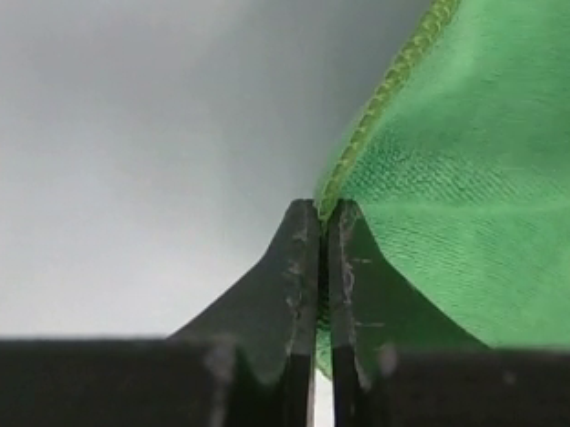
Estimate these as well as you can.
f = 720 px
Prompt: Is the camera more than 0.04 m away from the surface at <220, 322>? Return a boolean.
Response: True

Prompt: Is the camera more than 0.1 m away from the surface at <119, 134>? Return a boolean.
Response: True

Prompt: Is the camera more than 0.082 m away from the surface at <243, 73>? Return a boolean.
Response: True

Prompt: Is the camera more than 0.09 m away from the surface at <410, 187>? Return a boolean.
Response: True

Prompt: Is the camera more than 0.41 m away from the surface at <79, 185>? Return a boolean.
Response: False

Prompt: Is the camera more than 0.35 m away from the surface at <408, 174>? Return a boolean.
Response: False

